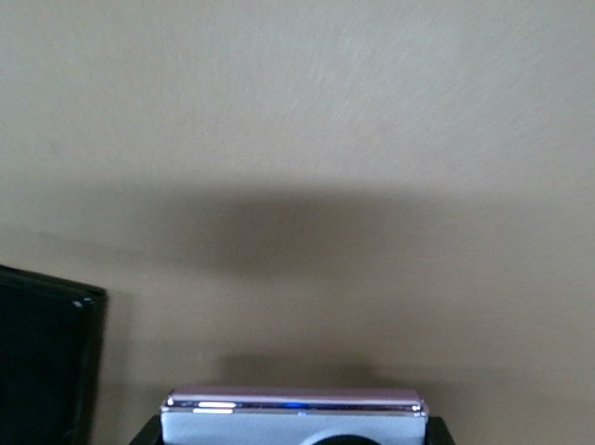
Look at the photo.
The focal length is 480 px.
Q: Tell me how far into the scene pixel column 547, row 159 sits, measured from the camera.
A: 0.163 meters
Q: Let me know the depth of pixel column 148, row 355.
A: 0.186 meters
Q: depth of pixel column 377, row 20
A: 0.160 meters
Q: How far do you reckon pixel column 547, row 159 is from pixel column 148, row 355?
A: 0.165 meters
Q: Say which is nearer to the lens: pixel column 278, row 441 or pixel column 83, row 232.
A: Pixel column 278, row 441
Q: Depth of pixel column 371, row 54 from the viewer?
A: 0.162 meters
